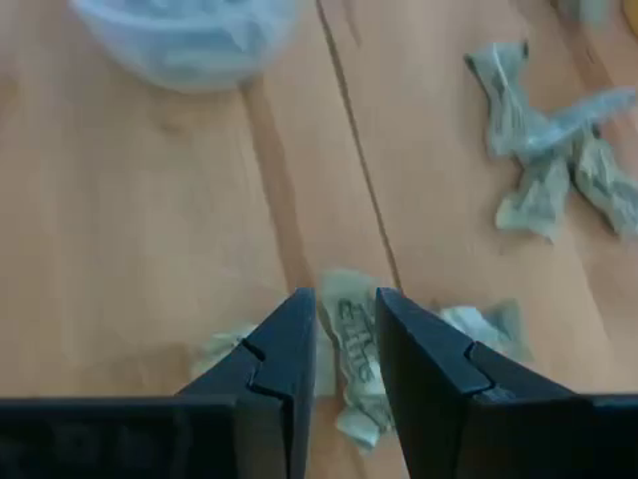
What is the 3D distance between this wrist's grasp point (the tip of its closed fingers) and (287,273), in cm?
7.1

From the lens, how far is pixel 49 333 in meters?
0.160

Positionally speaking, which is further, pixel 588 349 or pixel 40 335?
pixel 588 349

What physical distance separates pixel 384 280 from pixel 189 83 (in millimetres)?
114

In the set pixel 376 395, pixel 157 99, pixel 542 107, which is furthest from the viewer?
pixel 542 107

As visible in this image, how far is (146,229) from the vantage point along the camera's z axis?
17.2 cm

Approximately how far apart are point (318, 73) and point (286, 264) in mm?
87

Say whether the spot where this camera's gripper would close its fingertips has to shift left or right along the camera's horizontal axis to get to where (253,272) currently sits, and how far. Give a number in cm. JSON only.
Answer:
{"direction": "left", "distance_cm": 3.6}

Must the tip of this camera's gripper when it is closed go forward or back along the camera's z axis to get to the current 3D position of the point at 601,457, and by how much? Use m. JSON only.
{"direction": "back", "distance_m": 0.071}

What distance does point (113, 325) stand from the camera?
164 mm

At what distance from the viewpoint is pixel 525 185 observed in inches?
7.53

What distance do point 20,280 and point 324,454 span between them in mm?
134

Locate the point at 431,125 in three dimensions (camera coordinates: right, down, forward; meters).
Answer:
(0.051, -0.052, 0.198)

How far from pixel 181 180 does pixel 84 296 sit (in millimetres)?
58

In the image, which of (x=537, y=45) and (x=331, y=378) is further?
(x=537, y=45)

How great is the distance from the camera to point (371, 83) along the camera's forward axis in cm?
19.7

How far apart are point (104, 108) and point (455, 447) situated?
7.05 inches

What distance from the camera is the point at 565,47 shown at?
0.709 feet

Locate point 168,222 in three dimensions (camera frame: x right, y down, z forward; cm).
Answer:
(-6.1, -0.7, 17.4)

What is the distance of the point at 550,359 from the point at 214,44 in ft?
0.618

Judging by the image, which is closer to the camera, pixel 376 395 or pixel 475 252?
pixel 376 395

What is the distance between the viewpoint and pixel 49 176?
170 mm

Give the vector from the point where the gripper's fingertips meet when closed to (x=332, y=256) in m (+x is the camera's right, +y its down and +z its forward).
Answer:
(-0.003, -0.011, 0.071)

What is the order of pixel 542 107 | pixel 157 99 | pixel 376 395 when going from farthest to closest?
pixel 542 107 > pixel 157 99 > pixel 376 395

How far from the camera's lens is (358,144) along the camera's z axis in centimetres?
19.1

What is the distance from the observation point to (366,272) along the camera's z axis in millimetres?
181

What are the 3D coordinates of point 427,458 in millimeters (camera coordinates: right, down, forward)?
(19, 39, 77)
